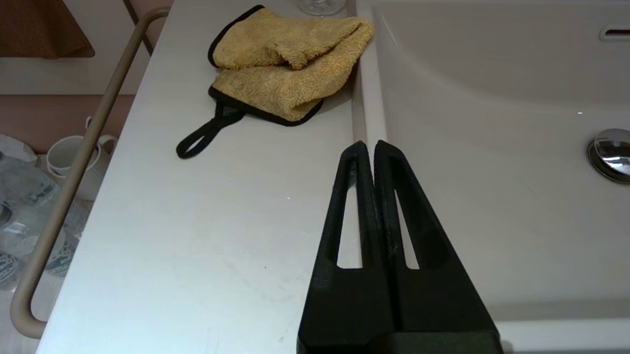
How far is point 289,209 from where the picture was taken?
0.304 meters

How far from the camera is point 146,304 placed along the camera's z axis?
0.265 meters

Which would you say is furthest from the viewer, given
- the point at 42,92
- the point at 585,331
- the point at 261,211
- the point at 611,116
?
the point at 42,92

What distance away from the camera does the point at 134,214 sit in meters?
0.306

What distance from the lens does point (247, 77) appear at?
1.144 ft

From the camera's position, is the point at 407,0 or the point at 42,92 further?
the point at 42,92

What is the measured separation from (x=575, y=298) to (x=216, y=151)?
0.334 m

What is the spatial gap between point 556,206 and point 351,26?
0.268 m

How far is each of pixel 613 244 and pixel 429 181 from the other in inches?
7.08

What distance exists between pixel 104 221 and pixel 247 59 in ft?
0.610

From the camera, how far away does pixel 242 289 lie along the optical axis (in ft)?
0.877

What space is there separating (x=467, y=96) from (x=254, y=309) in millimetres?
350

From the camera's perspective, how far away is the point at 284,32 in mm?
350

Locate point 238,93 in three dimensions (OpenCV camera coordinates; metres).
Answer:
(-0.070, -0.077, 0.349)

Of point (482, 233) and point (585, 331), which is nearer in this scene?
point (585, 331)

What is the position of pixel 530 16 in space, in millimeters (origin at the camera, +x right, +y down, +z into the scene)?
(239, -178, 396)

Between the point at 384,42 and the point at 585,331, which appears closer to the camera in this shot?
the point at 585,331

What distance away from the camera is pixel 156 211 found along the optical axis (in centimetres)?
30.7

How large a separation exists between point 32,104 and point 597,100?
105.4cm

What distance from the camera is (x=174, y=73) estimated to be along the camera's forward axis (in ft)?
1.315

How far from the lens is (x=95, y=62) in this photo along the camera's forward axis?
68.2cm

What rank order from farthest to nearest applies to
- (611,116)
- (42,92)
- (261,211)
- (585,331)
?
(42,92), (611,116), (261,211), (585,331)

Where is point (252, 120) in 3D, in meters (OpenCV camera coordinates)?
(-0.058, -0.054, 0.359)
